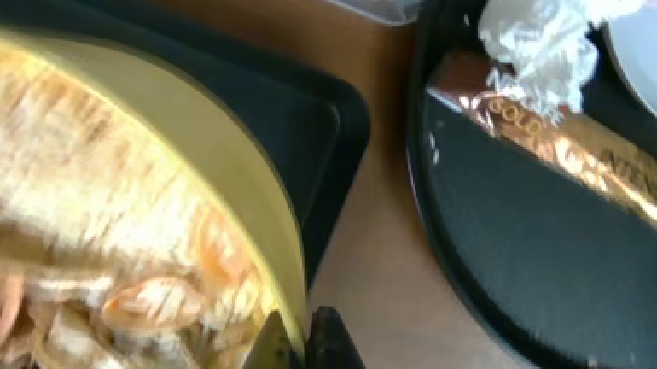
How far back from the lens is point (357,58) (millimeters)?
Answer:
I'd estimate 309 mm.
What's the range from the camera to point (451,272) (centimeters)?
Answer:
The camera is 31.5 cm from point (451,272).
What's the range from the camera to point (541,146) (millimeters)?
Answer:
Maybe 312 mm.
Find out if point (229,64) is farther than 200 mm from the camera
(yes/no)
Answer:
Yes
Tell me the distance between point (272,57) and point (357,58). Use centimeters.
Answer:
The distance is about 5.0 cm.
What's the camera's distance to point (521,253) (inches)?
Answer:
It's roughly 13.2 in from the lens.
